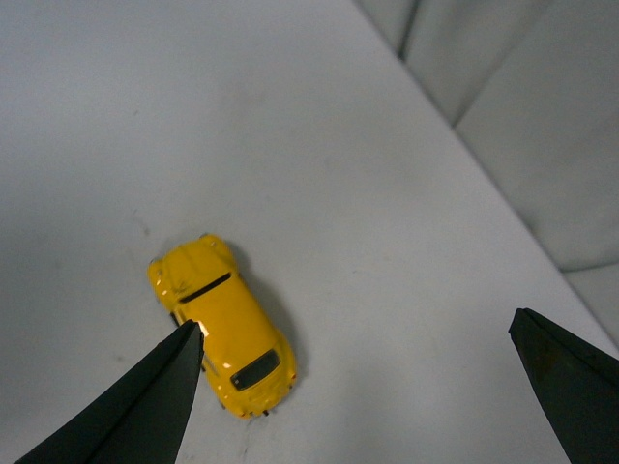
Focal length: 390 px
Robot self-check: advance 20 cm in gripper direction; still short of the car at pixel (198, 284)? no
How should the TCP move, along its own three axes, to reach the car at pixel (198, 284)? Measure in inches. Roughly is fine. left 3 in; down 3 in; forward 4 in
